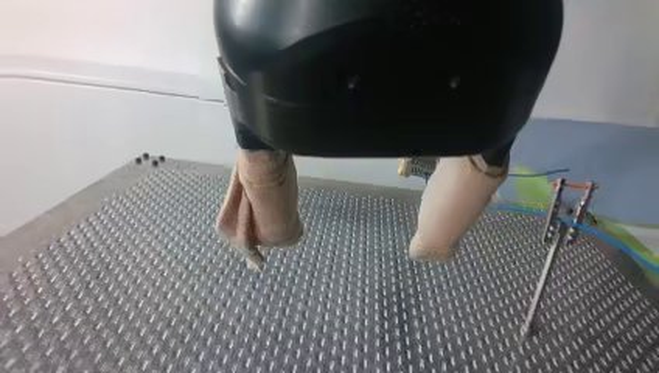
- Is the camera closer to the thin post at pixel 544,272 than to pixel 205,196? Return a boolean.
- true
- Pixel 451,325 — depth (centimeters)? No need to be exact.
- about 48 cm
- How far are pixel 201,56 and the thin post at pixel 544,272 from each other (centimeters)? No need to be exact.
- about 129 cm
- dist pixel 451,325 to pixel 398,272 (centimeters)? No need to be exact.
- about 11 cm
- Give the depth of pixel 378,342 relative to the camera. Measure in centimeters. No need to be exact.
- about 45 cm
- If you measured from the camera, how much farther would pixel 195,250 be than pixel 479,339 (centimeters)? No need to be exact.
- about 10 cm
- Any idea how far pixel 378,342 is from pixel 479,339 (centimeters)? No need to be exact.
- about 10 cm
